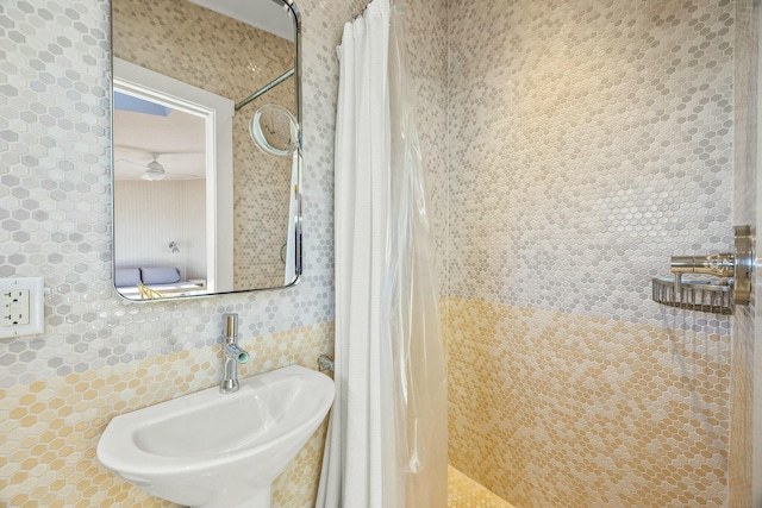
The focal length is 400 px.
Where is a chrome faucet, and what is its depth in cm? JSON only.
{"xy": [231, 356], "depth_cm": 79.0}
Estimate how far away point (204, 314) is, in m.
0.823
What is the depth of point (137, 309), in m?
0.742
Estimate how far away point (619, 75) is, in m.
1.001
